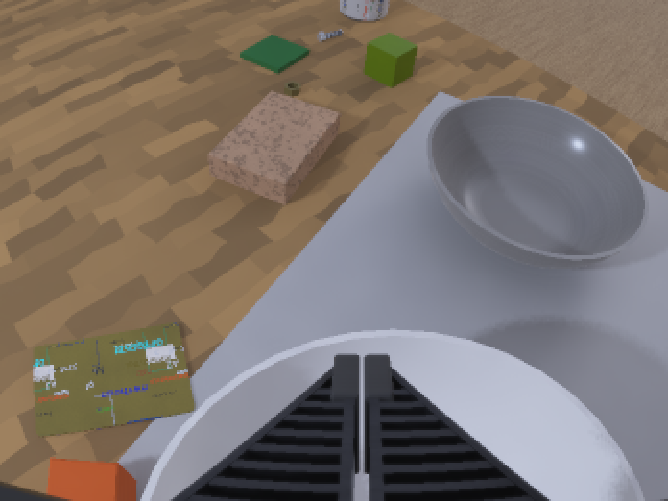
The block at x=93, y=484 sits 19.4 cm from the camera.
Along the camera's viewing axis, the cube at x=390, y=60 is 42.7 cm out.
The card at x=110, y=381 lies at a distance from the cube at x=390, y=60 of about 33.1 cm.
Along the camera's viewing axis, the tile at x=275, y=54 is 45.8 cm out.
